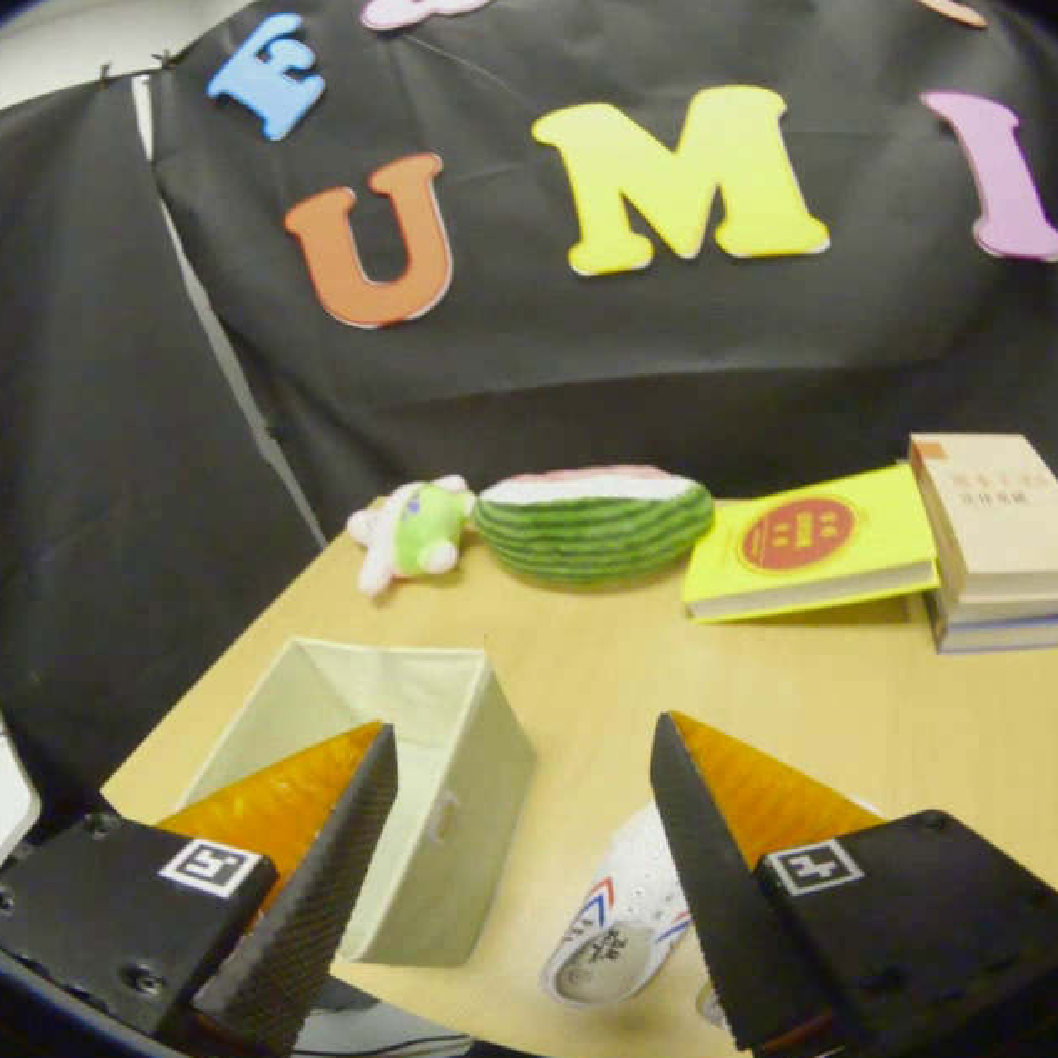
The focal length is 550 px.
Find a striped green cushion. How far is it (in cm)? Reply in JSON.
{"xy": [595, 524], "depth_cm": 59.3}
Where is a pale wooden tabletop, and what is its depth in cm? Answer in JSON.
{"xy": [946, 725], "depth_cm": 35.5}
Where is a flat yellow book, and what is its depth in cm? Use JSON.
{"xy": [812, 541], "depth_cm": 51.1}
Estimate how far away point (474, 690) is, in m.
0.349
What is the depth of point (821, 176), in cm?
49.5
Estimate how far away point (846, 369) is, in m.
0.630
